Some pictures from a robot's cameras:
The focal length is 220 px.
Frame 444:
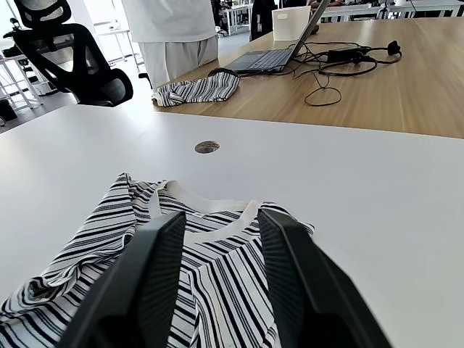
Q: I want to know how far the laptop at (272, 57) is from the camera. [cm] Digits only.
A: 80.2
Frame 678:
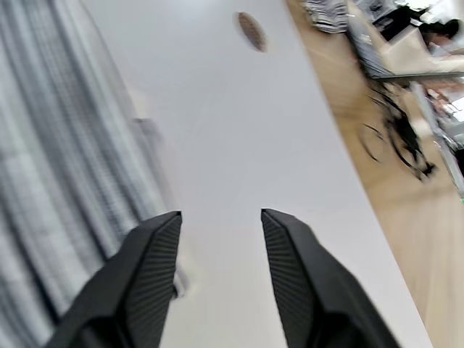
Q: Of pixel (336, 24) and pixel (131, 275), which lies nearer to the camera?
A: pixel (131, 275)
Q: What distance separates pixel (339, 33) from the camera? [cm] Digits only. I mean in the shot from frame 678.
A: 51.2
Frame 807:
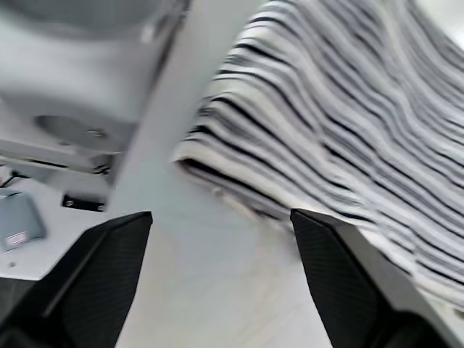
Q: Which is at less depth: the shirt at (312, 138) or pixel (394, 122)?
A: shirt at (312, 138)
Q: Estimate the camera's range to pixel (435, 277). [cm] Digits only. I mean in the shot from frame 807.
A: 14.7
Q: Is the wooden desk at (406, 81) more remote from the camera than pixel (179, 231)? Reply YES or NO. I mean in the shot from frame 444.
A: YES
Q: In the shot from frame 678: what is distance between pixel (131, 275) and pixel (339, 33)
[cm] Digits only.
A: 65.9
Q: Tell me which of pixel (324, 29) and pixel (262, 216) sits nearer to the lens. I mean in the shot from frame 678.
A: pixel (262, 216)
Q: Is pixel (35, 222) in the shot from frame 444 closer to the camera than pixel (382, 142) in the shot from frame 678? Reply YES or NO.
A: YES
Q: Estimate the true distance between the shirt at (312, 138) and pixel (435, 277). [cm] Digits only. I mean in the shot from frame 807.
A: 12.9
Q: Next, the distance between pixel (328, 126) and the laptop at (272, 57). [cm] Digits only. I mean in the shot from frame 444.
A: 52.7
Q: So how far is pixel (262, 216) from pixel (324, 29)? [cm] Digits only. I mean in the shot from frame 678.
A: 53.0
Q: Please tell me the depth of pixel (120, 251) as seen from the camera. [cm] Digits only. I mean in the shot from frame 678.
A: 6.9
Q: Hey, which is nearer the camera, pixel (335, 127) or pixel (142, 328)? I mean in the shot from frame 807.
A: pixel (142, 328)
